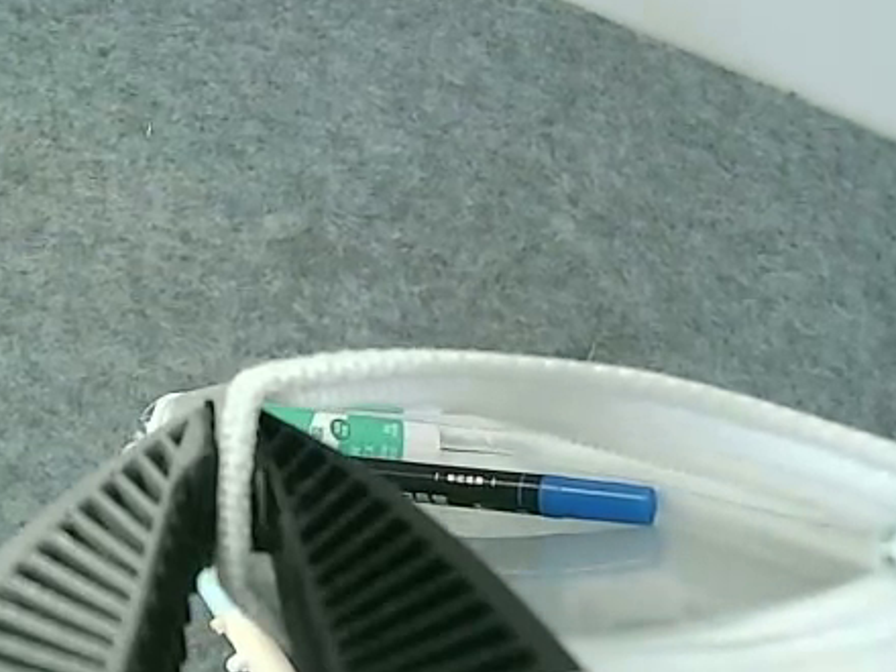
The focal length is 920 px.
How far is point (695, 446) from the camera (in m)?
0.165
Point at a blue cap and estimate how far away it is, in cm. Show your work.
Location: (569, 497)
Edge pixels: (538, 494), (655, 505)
Size in the image = sqrt((655 - 538)^2 + (505 - 494)^2) = 118 px
Physical size ≈ 2.1 cm
Depth = focal length * physical size / size in the image = 920 * 2.1 / 118 = 16.4 cm
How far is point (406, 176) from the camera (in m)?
0.391
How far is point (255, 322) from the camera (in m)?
0.349
